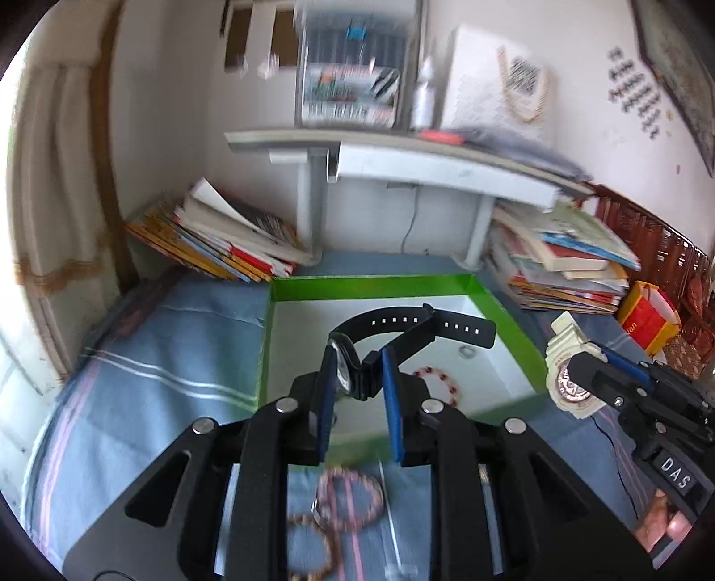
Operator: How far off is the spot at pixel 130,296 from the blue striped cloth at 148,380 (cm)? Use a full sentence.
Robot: As the crow flies, the blue striped cloth at 148,380 to the spot at pixel 130,296 is 17.2 cm.
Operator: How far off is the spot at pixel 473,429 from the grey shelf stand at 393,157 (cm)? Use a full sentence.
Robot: As the crow flies, the grey shelf stand at 393,157 to the spot at pixel 473,429 is 21.6 cm.
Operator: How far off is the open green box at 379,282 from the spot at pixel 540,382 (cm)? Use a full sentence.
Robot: As the crow flies, the spot at pixel 540,382 to the open green box at 379,282 is 22.7 cm.
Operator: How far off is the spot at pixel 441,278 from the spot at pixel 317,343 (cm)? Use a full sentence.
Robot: As the crow flies, the spot at pixel 317,343 to the spot at pixel 441,278 is 18.3 cm.
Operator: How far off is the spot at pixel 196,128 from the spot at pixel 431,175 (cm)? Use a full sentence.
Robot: As the crow flies, the spot at pixel 431,175 to the spot at pixel 196,128 is 46.3 cm.
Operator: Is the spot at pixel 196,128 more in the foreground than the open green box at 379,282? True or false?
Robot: false
